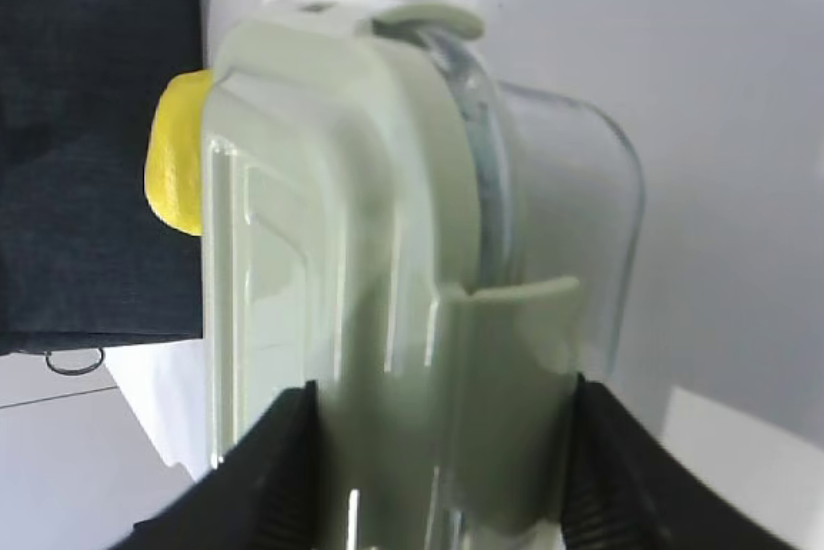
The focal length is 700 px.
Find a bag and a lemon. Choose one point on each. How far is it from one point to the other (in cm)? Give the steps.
Bag: at (89, 39), depth ≈ 30.7 cm
Lemon: at (174, 150), depth ≈ 27.3 cm
Gap across the image ≈ 7.4 cm
Depth gap = 30.7 − 27.3 = 3.4 cm
Total distance = √(gap across the image² + depth gap²) = √(7.4² + 3.4²) = 8.1 cm
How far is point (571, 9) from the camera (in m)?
0.14
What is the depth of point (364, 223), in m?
0.09
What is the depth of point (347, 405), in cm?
9.9
